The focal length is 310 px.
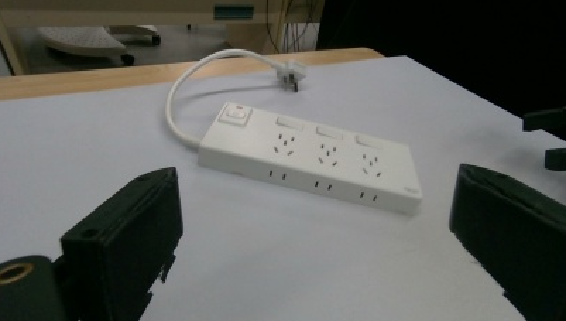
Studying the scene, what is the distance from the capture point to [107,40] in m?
1.62

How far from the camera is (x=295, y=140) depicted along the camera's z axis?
31.2 cm

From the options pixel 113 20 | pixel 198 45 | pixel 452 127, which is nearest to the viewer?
pixel 452 127

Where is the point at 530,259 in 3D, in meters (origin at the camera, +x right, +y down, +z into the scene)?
(0.056, 0.022, 0.068)

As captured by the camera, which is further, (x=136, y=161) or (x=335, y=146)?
(x=335, y=146)

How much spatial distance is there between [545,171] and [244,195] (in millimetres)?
405

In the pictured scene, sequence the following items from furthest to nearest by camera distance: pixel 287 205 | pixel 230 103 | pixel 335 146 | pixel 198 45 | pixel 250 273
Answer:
pixel 198 45 > pixel 230 103 > pixel 335 146 > pixel 287 205 > pixel 250 273

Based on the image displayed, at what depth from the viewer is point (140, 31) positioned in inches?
76.52

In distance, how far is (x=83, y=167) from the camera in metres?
0.27

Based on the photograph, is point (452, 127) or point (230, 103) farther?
point (452, 127)

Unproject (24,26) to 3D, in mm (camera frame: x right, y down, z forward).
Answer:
(-943, -490, 1116)

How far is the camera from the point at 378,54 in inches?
27.81

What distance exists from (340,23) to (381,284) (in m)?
1.40

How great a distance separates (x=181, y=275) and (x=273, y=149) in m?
0.14

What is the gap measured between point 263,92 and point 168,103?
139 millimetres

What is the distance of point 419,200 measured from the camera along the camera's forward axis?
28.2cm

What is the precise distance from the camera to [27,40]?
172.3 cm

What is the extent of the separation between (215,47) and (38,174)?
80.59 inches

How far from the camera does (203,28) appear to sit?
2347mm

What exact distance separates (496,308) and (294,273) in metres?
0.16

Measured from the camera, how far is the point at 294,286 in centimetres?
21.9

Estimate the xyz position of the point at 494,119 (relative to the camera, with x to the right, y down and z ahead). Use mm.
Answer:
(351, -68, 502)

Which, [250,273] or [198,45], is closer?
[250,273]
